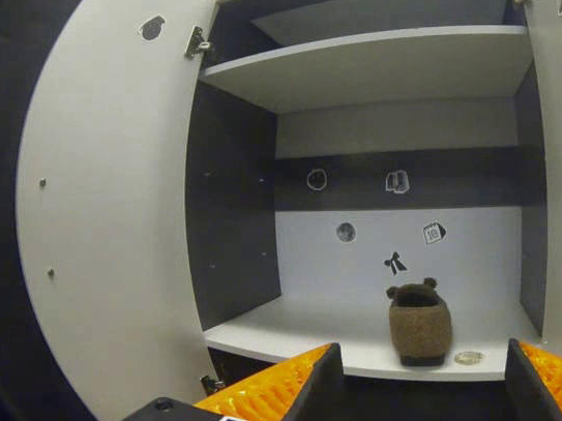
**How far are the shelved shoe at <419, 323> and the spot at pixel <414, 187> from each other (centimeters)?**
30.1 cm

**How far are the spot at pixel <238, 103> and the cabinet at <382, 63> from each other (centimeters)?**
27.4 cm

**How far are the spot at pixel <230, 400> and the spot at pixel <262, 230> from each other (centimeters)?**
55.0 cm

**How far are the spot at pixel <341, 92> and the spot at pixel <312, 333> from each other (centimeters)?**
45.4 cm

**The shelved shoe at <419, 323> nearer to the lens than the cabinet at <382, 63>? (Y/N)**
Y

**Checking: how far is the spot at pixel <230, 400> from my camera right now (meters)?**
0.103 m

